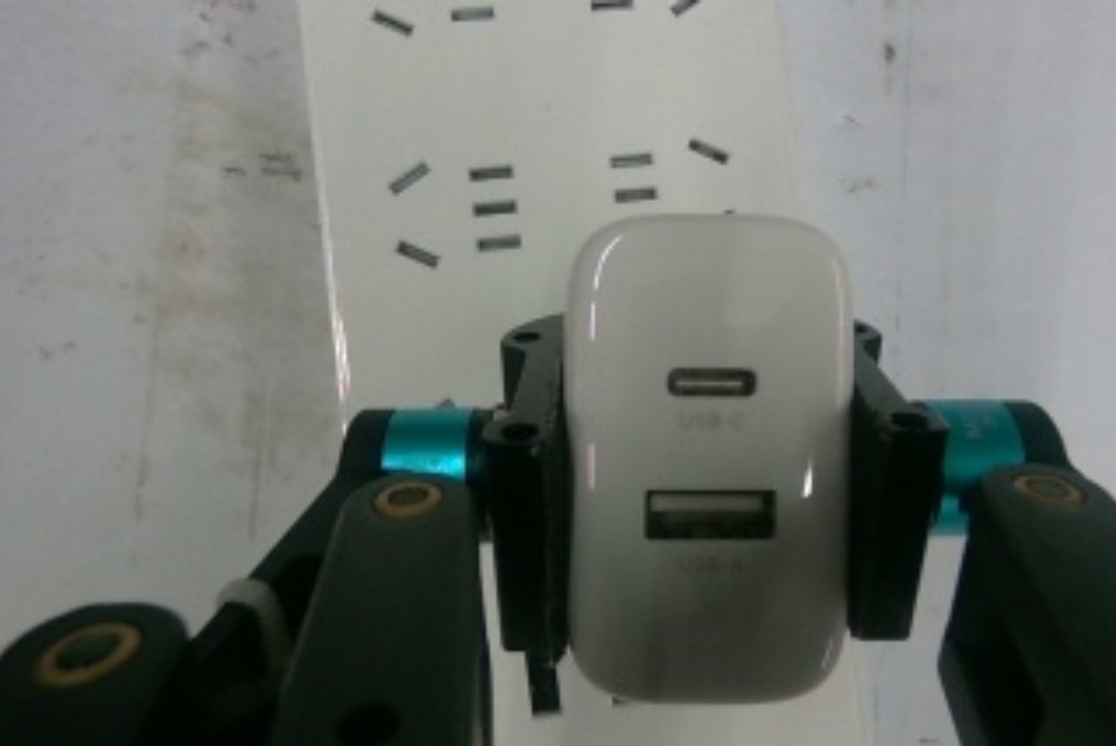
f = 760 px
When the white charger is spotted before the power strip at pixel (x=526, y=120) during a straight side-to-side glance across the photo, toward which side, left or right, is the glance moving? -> left
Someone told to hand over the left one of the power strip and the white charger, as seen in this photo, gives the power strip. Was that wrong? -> no
